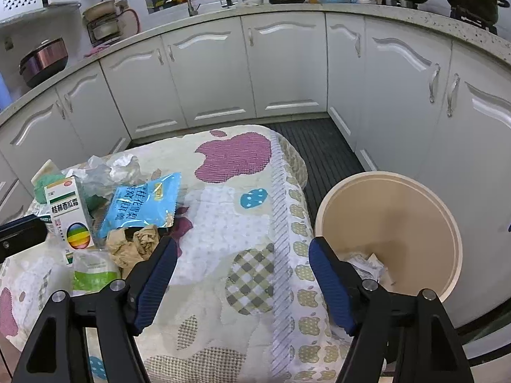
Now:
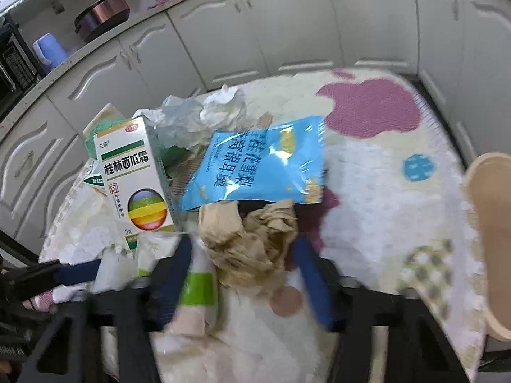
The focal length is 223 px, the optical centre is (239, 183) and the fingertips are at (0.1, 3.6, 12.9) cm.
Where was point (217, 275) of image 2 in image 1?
[120, 272]
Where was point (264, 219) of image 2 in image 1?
[139, 236]
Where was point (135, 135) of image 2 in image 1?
[70, 188]
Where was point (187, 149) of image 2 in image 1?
[104, 197]
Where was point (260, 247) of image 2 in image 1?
[135, 250]
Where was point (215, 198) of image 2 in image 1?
[116, 226]
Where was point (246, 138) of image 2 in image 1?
[135, 190]
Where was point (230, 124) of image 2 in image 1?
[130, 179]
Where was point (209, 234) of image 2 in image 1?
[111, 245]
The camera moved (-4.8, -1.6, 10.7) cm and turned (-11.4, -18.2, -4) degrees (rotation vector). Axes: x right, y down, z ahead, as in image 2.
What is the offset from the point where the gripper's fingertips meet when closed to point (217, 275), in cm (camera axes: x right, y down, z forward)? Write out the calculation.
Same point in image 1: (120, 272)
Lens distortion: too large to triangulate
Depth ≈ 14.7 cm
Right of the camera ≈ -1.5 cm
Down from the camera ≈ 6.5 cm
From the fingertips = (right, down, depth) - fingertips = (-1.5, 6.5, 14.7) - (0.1, 3.6, 12.9) = (-1.6, 2.9, 1.8) cm
Between the fingers? no
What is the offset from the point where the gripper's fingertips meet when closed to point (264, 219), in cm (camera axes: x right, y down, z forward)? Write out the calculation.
Same point in image 1: (139, 236)
Lens distortion: too large to triangulate
Depth ≈ 12.5 cm
Right of the camera = (x - centre x) * depth / focal length = (264 - 239) * 12.5 / 223 = 1.4 cm
Down from the camera = (y - centre y) * depth / focal length = (219 - 183) * 12.5 / 223 = 2.0 cm
From the fingertips = (right, down, depth) - fingertips = (1.4, 2.0, 12.5) - (0.1, 3.6, 12.9) = (1.3, -1.6, -0.4) cm
Between the fingers? maybe
